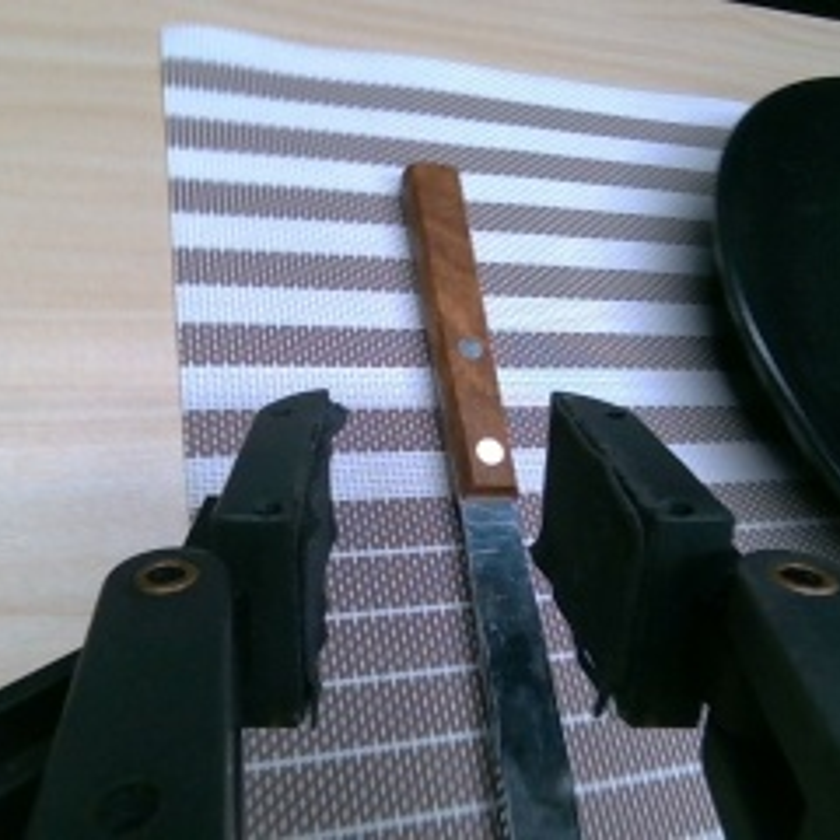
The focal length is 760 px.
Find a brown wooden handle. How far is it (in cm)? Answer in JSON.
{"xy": [477, 442], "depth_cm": 17.0}
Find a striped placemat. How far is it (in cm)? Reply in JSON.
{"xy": [299, 120], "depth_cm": 21.6}
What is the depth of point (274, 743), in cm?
13.8
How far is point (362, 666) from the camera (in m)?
0.15
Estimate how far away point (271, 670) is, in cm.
8.0
